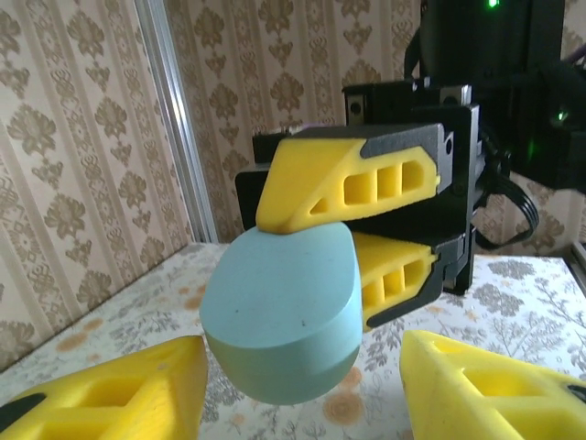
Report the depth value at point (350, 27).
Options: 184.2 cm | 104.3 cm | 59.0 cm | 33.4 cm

59.0 cm

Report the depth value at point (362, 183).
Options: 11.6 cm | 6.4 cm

11.6 cm

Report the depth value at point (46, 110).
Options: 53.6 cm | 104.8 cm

53.6 cm

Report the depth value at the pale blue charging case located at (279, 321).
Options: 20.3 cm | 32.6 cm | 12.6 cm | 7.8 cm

7.8 cm

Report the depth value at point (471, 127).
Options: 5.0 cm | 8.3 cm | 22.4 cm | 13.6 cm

13.6 cm

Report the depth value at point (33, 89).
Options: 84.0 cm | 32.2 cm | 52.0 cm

52.0 cm

